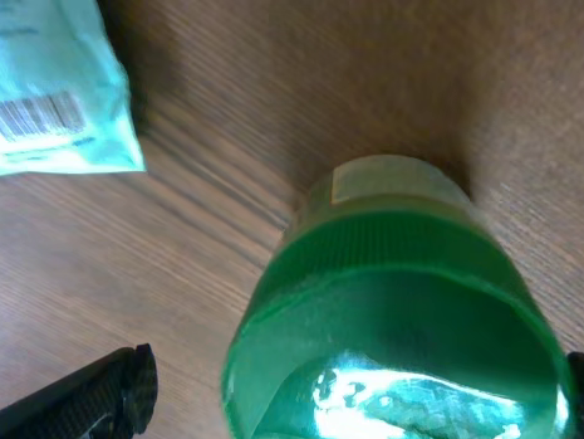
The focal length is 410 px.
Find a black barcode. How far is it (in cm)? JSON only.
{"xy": [45, 115], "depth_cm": 12.1}
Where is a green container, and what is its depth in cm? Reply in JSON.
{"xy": [397, 356], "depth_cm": 7.6}
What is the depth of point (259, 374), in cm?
7.9
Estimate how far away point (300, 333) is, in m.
0.076
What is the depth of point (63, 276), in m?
0.170
